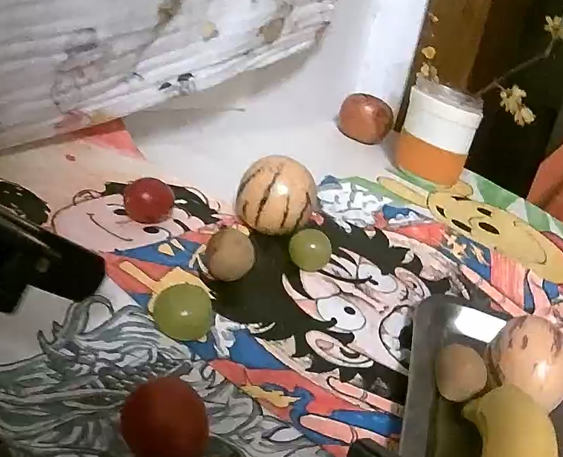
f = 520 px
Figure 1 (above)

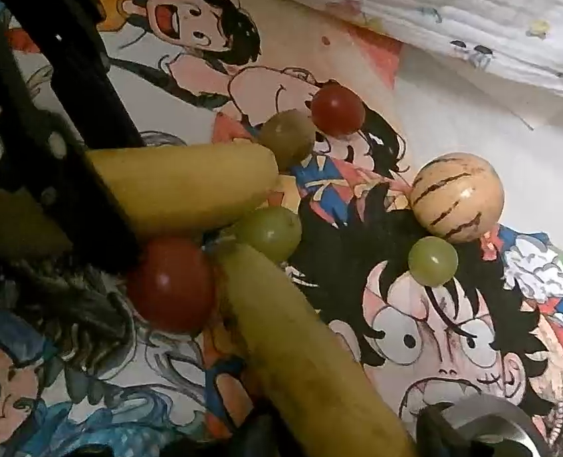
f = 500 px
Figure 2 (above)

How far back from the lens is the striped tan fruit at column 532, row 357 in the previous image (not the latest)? ~22.3 centimetres
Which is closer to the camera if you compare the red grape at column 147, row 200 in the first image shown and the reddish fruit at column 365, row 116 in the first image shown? the red grape
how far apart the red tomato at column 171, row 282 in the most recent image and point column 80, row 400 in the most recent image ~4.7 centimetres
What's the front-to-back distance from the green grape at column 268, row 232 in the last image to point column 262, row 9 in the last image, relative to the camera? ~13.6 centimetres
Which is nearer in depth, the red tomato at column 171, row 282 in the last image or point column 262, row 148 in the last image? the red tomato at column 171, row 282 in the last image
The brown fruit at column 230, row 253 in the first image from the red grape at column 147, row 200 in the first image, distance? ~7.2 centimetres
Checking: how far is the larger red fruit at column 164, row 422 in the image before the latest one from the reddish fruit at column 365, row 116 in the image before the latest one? ~52.1 centimetres
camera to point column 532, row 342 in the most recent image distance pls ~27.4 centimetres
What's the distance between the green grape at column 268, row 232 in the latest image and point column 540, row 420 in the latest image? ~18.7 centimetres
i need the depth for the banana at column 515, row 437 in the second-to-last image ~17.6 centimetres
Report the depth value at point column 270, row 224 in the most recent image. ~19.4 centimetres
